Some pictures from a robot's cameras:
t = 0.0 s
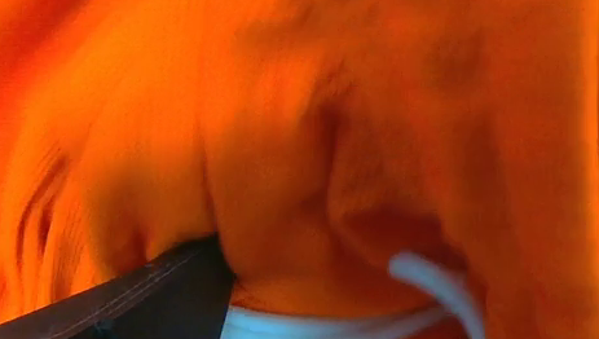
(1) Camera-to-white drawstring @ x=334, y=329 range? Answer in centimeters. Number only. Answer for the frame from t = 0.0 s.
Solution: 14.6
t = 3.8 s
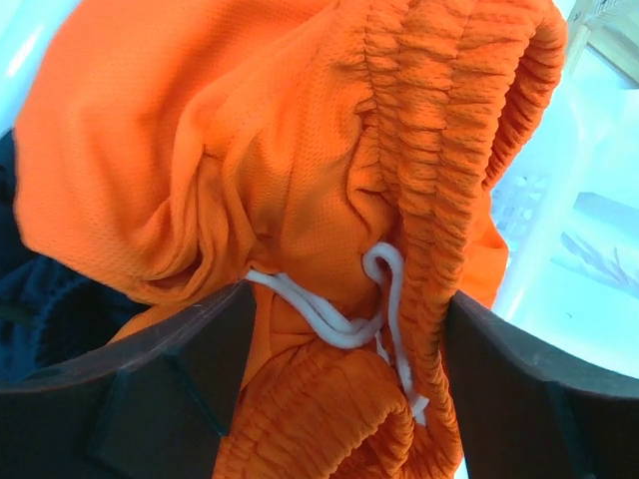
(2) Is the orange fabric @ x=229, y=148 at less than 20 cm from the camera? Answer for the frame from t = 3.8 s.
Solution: Yes
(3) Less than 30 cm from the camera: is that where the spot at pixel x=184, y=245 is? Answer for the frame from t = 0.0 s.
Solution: Yes
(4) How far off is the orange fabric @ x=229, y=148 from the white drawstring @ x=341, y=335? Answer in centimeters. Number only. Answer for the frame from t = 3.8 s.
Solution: 6.7
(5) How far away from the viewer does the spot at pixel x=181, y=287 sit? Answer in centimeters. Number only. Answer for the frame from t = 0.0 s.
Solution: 12.2
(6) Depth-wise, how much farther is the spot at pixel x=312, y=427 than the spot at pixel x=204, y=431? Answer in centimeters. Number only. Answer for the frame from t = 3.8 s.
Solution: 3.3
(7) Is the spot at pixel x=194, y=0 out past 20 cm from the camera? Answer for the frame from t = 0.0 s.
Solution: No
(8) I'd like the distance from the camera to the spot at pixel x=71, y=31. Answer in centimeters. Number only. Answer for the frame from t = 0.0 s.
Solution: 14.4
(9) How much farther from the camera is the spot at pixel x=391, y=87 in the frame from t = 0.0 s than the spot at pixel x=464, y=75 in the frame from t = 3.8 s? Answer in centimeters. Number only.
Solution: 2.4
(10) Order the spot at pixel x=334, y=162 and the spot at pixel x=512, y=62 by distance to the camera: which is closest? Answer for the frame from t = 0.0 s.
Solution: spot at pixel x=512, y=62
